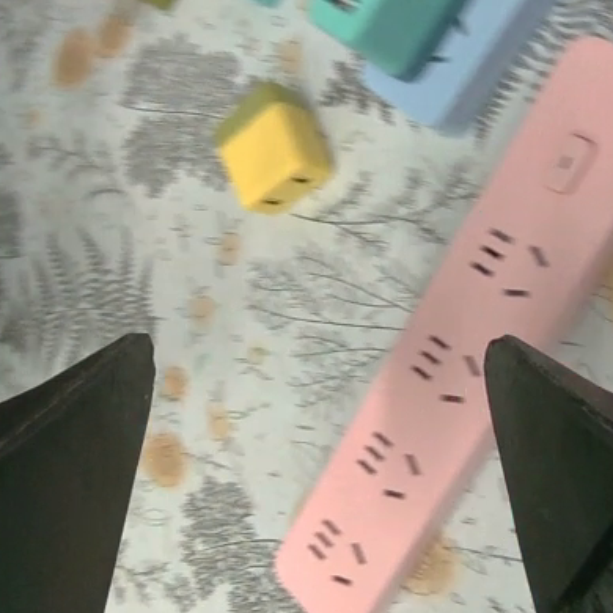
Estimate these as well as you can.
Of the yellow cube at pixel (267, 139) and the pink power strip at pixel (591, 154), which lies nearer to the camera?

The pink power strip sits closer.

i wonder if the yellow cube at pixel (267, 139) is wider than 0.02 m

Yes

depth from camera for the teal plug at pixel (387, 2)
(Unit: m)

I'd estimate 0.21 m.

